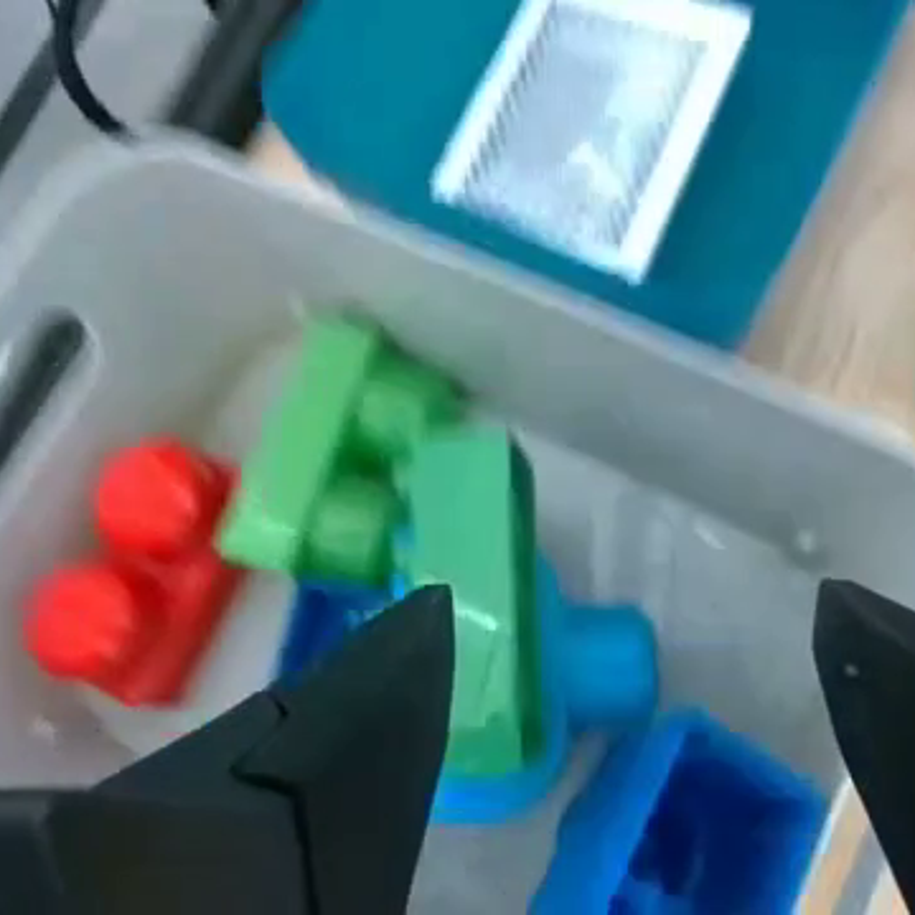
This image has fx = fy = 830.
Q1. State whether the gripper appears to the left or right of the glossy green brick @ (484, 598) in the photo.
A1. right

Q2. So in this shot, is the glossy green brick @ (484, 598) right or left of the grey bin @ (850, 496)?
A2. left

